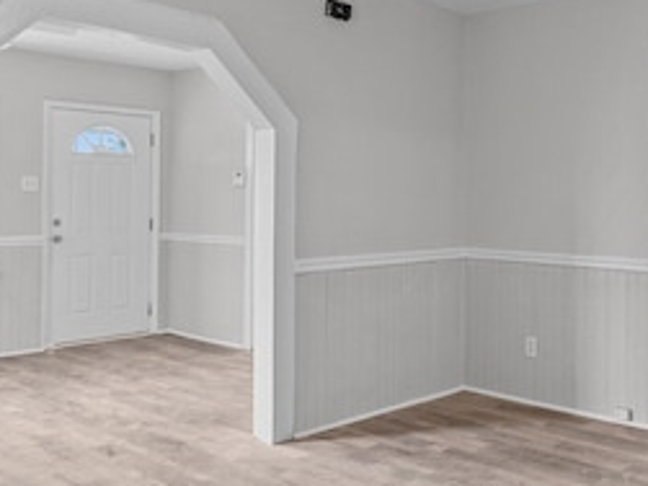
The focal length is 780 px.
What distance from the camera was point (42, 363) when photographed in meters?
6.33

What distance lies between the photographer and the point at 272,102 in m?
4.03

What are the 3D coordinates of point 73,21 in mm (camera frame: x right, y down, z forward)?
(-997, -913, 3389)

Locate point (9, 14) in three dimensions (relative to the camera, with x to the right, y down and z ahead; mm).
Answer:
(-1160, -872, 3168)

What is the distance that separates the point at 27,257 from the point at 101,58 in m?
1.73

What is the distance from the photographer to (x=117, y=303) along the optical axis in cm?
726

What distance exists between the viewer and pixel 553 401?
4659 millimetres

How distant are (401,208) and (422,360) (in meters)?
0.98

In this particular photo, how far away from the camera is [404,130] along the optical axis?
15.5ft

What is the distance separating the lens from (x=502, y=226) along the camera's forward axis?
4.94 meters

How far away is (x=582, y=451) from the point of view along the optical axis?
3.85 m

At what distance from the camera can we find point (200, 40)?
12.3 ft

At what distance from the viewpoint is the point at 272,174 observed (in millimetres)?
4087

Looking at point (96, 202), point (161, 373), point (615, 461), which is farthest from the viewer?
point (96, 202)

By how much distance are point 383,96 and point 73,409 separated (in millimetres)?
2591

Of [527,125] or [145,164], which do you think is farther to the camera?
[145,164]

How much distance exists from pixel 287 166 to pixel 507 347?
1896mm

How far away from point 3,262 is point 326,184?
3363 mm

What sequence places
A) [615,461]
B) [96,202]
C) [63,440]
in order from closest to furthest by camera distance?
[615,461], [63,440], [96,202]

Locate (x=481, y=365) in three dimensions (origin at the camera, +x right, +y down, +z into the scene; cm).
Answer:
(105, 80, 507)

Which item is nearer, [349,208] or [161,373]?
[349,208]

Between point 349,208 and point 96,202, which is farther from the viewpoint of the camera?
point 96,202

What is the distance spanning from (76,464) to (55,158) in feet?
11.4
